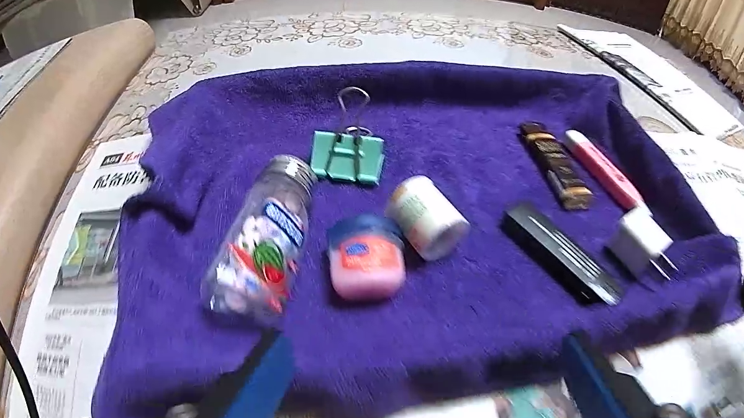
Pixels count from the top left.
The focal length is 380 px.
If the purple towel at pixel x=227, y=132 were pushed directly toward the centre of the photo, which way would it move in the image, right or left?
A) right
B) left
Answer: A
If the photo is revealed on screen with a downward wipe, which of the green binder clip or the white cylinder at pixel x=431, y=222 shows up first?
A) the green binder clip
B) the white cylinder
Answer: A
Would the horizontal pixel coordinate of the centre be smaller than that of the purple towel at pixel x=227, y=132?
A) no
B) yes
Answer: A
